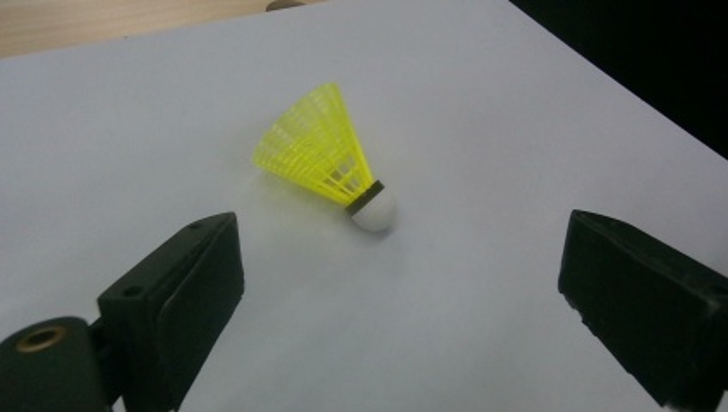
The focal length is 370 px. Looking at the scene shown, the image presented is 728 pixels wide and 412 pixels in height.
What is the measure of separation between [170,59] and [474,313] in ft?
0.861

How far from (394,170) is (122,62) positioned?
0.196 meters

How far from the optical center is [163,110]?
0.235m

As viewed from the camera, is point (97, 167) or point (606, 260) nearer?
point (606, 260)

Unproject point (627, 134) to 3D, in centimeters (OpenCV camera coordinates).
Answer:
(24.5, -6.7, 34.4)

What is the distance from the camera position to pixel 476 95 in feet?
1.062

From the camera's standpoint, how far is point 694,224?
0.977 feet

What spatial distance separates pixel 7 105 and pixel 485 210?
29.5cm

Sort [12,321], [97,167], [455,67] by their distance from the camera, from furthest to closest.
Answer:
[455,67] > [97,167] > [12,321]

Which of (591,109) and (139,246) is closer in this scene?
(139,246)

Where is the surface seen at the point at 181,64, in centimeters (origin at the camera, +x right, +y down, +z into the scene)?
(-12.9, -10.0, 26.0)

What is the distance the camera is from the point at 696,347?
0.057m

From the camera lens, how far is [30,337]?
0.060m

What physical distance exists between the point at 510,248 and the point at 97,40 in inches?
13.41

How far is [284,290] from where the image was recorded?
0.192 metres

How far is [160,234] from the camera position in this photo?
19.2 centimetres

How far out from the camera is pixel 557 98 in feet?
1.148

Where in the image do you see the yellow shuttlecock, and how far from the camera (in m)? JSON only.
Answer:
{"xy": [332, 158], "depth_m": 0.198}
